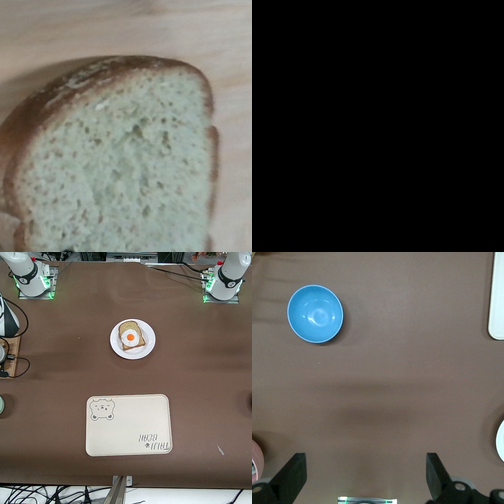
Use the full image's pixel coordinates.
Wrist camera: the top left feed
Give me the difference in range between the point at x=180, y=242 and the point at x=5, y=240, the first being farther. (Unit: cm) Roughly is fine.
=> 5
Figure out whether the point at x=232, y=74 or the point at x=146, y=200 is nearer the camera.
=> point at x=146, y=200
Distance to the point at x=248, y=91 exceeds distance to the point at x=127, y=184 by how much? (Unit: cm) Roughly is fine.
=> 6
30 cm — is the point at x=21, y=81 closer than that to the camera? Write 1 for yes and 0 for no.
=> 1
